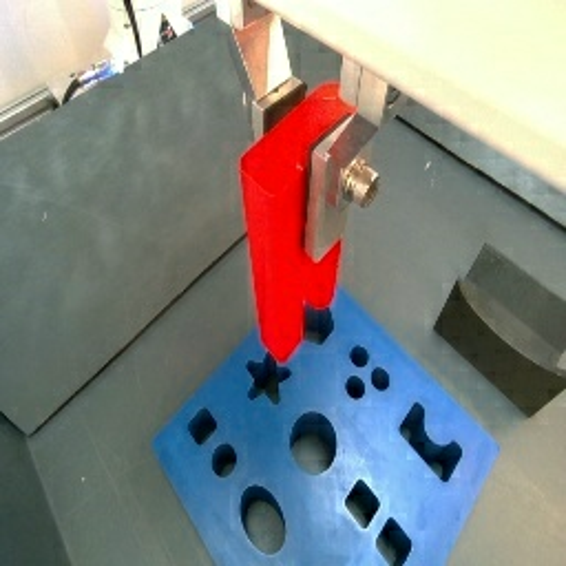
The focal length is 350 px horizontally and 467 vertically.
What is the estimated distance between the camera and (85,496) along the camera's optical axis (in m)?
0.352

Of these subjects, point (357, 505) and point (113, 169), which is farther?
point (113, 169)

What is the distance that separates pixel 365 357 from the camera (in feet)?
1.183

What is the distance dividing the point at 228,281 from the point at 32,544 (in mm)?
283

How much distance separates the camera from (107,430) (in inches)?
15.04

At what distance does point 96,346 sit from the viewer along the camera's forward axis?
405 mm

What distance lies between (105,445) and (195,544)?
0.131 m

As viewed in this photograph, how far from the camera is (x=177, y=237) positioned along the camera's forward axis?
1.460 feet

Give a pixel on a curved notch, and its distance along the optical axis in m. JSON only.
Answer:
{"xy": [507, 321], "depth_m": 0.412}

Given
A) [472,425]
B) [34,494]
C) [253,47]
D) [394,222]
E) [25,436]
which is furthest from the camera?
[394,222]

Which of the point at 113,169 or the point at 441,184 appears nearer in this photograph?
the point at 113,169

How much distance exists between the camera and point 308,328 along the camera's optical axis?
41.2 cm

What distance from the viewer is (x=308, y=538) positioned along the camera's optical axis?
0.284 m

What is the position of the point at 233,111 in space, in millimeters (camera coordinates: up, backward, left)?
(178, -471, 59)

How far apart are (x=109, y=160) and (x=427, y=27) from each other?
40.5cm

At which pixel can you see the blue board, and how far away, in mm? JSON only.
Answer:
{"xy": [365, 460], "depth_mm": 309}

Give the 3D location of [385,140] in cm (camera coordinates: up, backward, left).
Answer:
(18.5, -58.4, -18.5)

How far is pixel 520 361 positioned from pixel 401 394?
0.418ft

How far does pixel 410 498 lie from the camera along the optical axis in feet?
0.964
